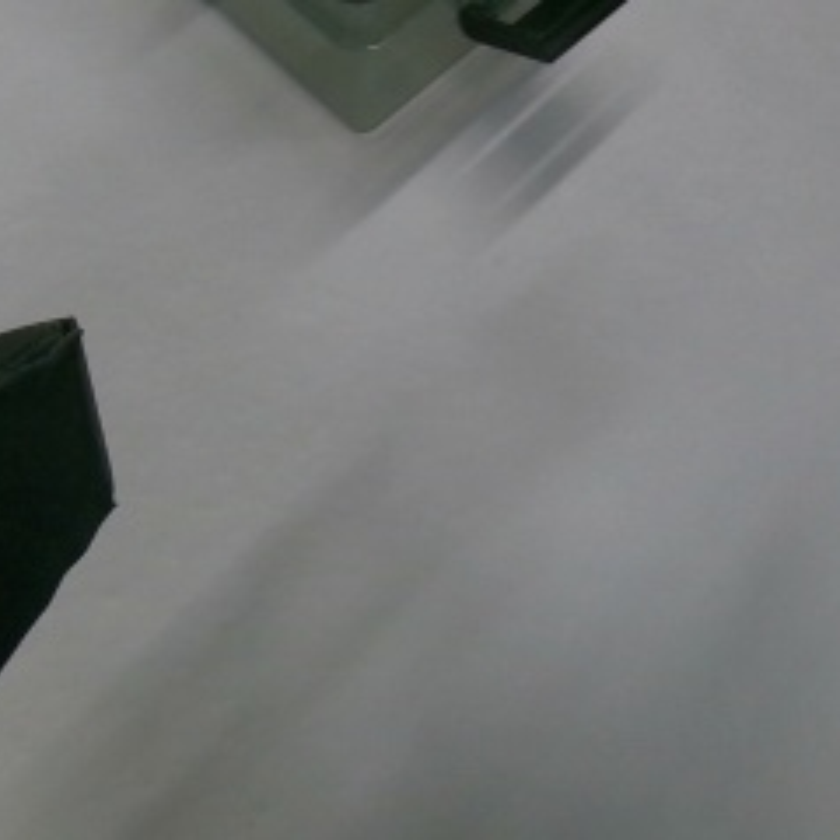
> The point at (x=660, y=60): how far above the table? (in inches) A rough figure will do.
Its height is 0 in.
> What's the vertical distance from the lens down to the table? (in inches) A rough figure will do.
It's 6 in up.
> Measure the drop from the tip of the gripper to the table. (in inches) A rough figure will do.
The tips are 2 in up.
